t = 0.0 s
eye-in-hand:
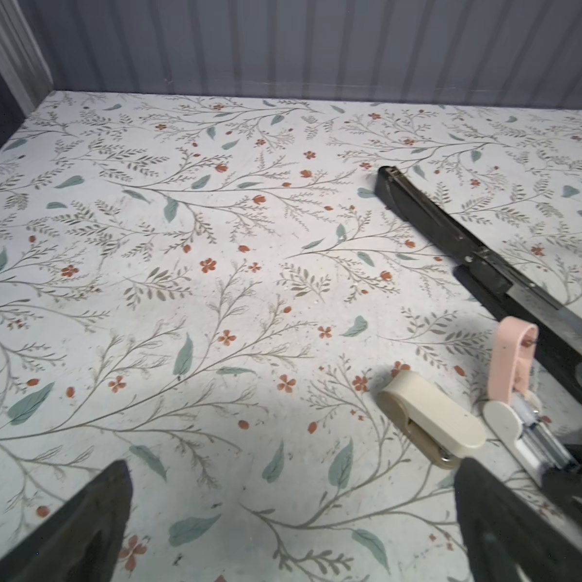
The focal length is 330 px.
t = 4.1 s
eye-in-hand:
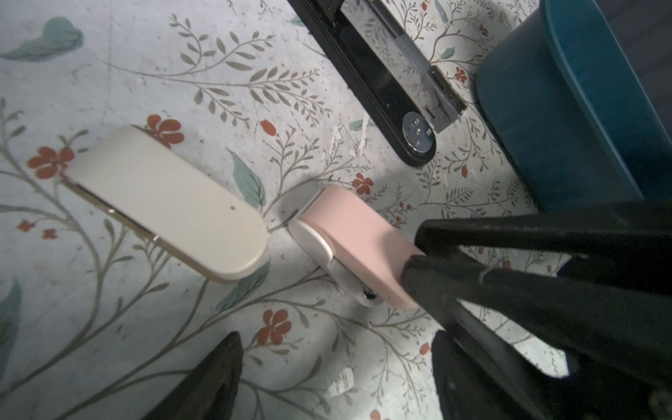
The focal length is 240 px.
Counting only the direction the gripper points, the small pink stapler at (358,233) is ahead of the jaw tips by 0.9 inches.
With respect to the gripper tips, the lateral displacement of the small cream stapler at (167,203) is 2.0 inches to the left.
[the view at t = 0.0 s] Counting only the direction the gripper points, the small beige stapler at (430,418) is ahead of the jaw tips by 3.5 inches.
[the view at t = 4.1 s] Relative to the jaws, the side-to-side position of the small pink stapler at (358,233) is 0.4 inches to the right.
